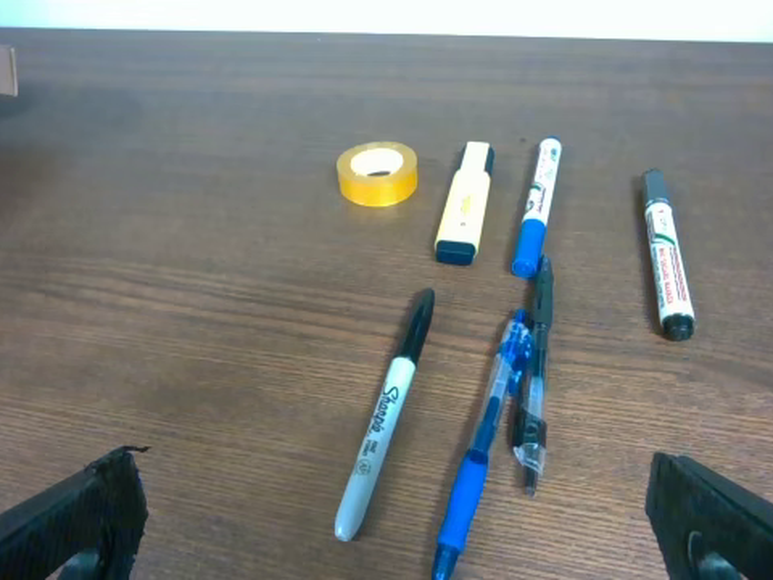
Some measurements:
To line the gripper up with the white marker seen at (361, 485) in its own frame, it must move 95 mm down.
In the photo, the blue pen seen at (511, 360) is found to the right of the gripper.
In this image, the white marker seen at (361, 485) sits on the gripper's left.
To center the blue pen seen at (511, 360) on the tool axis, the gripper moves 53 mm right and 69 mm down.
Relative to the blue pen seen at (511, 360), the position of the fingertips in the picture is lower.
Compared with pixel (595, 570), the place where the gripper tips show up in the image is higher.
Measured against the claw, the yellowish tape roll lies left.
